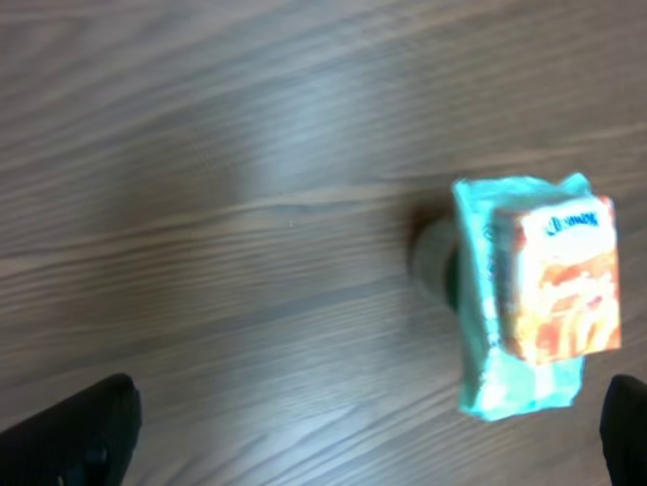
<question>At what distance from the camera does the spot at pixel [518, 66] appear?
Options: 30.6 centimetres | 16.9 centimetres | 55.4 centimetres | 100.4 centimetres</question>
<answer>30.6 centimetres</answer>
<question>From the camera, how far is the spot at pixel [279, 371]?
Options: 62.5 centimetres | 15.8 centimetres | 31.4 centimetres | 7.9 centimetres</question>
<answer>31.4 centimetres</answer>
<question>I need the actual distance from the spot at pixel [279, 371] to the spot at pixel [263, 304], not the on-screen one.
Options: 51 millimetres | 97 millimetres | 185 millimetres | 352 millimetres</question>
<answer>51 millimetres</answer>
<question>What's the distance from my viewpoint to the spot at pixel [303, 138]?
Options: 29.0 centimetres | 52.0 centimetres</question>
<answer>29.0 centimetres</answer>
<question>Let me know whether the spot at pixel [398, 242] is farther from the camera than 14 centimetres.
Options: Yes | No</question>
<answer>Yes</answer>
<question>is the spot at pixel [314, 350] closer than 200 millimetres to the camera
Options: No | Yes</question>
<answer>No</answer>
